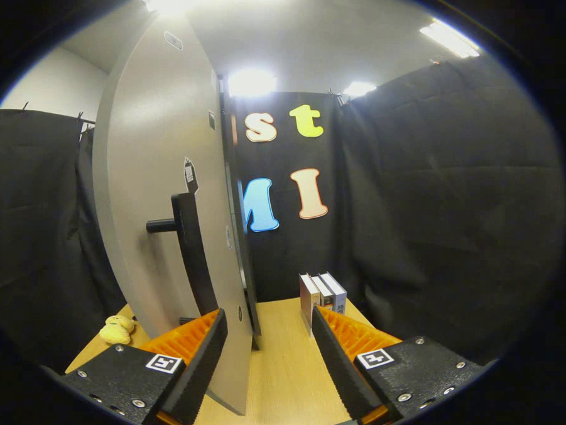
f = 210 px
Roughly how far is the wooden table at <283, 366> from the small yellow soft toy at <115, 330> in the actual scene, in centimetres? 60.2 cm
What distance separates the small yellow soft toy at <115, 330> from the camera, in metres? 0.424 m
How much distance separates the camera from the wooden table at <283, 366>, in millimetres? 438 mm
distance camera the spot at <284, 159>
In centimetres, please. 111.0 cm
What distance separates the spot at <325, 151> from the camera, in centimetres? 115.6 cm
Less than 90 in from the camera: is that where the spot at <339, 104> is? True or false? true
